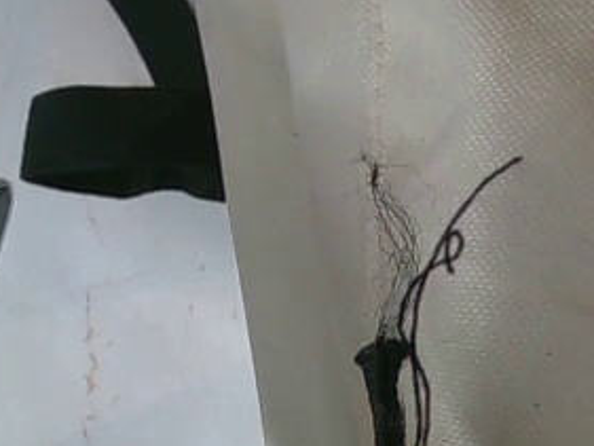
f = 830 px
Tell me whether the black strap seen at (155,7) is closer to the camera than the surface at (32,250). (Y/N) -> Y
